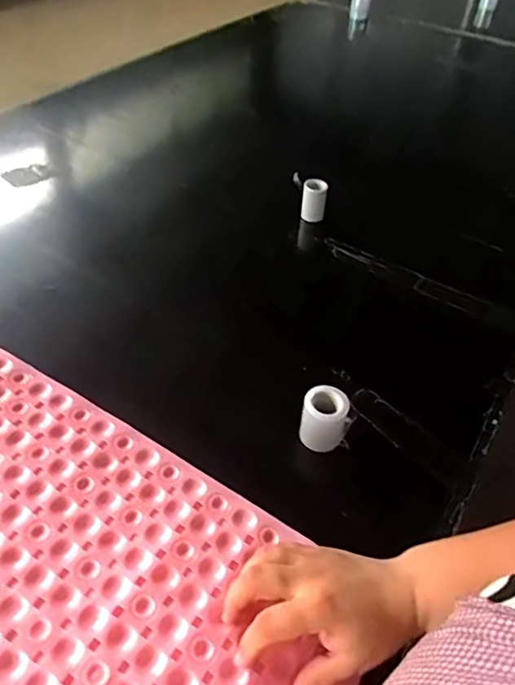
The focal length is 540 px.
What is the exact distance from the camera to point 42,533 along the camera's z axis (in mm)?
463

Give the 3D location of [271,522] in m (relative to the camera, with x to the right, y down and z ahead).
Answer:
(0.013, 0.166, 0.496)

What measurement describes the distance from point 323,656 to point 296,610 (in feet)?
0.174

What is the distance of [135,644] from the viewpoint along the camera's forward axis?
0.408 metres

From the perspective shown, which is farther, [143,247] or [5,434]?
[143,247]

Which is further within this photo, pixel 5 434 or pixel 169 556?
pixel 5 434

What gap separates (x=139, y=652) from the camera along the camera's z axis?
405 mm

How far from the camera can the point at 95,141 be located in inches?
45.38

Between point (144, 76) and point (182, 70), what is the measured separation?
244 mm

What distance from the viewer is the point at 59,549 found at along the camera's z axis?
1.491 ft

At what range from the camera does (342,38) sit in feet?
8.454

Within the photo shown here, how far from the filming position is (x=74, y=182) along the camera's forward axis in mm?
1083

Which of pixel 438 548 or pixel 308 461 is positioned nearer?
pixel 438 548

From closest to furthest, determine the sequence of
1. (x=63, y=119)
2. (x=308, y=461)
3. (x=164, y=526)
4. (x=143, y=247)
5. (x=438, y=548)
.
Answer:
(x=438, y=548) → (x=164, y=526) → (x=308, y=461) → (x=143, y=247) → (x=63, y=119)

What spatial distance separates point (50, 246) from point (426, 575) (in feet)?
2.516

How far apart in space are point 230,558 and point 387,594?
136 mm

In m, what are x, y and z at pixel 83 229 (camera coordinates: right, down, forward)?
(-0.308, -0.200, 0.953)

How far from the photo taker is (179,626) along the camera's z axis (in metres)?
0.420

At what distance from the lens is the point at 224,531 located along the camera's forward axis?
483 mm

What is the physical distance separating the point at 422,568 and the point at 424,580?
1.0cm

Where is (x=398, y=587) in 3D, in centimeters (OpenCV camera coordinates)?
(10.7, 18.6, 40.9)

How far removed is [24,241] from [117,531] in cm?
61.9

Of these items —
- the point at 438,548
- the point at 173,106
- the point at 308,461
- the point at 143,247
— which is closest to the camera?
the point at 438,548
